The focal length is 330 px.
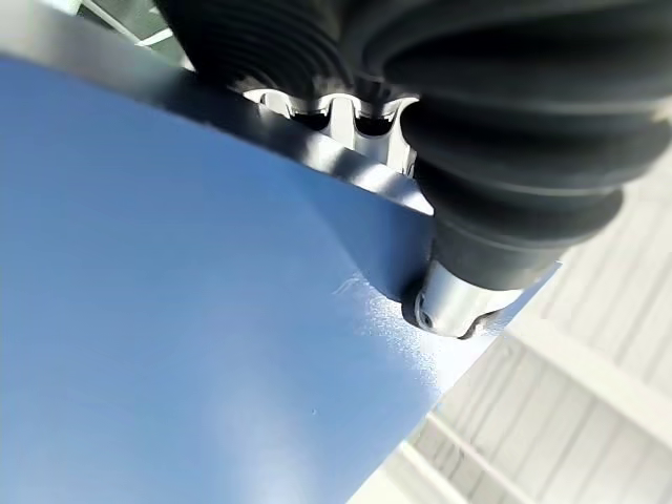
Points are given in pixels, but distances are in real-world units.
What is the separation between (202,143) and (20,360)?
0.068m

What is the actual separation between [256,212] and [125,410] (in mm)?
72

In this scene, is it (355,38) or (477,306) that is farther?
(477,306)

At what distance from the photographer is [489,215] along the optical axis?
0.210 feet

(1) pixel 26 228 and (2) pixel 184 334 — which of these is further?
(2) pixel 184 334

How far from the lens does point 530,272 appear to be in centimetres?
7.6

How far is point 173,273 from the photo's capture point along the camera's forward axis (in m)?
0.080

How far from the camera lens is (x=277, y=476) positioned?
0.468 feet

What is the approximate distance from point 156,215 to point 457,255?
0.069 metres

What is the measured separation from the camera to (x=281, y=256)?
90 mm

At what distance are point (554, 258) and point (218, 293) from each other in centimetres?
8.3

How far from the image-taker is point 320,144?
0.094 meters

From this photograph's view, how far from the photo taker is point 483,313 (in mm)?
95

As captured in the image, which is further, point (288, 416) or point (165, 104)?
point (288, 416)

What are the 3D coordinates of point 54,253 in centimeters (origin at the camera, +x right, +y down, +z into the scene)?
(-6.0, -0.3, 6.8)

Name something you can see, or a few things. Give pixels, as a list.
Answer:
- blue cover [188,315]

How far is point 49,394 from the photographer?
0.279 ft

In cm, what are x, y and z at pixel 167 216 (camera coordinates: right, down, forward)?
(-3.9, -1.2, 7.2)
